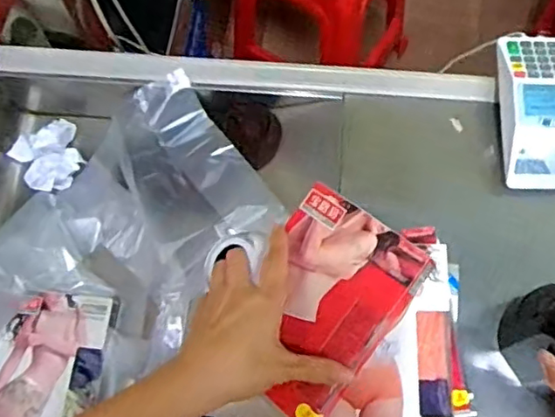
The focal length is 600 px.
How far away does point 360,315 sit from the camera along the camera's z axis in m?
0.455

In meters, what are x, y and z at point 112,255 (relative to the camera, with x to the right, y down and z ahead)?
(-0.199, 0.057, 0.741)

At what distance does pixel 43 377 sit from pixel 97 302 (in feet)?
0.305

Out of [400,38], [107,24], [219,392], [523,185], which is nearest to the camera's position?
[219,392]

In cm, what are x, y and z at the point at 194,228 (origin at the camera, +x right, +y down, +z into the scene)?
(-9.2, 2.3, 68.1)

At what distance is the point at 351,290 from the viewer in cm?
46.4

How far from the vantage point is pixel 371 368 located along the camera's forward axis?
48.7 cm

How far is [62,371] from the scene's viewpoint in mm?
654

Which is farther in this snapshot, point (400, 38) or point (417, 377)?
point (400, 38)

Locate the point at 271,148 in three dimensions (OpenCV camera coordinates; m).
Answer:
(-0.006, -0.072, 0.726)

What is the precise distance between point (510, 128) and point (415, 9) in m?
0.985

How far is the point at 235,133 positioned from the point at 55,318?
29.1cm

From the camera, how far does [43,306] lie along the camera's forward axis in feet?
2.211

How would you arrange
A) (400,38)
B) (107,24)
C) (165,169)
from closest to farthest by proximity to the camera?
(165,169) < (107,24) < (400,38)

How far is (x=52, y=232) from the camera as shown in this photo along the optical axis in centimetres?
69.8

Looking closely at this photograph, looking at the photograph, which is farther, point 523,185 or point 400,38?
point 400,38

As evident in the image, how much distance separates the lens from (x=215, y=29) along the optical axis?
5.048 ft

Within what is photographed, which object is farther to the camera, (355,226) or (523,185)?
(523,185)

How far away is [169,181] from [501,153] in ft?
1.256

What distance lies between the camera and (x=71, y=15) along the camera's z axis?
2.368 ft

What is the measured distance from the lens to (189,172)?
714mm

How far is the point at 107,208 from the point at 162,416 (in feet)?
1.259

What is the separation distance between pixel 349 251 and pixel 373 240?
0.069ft
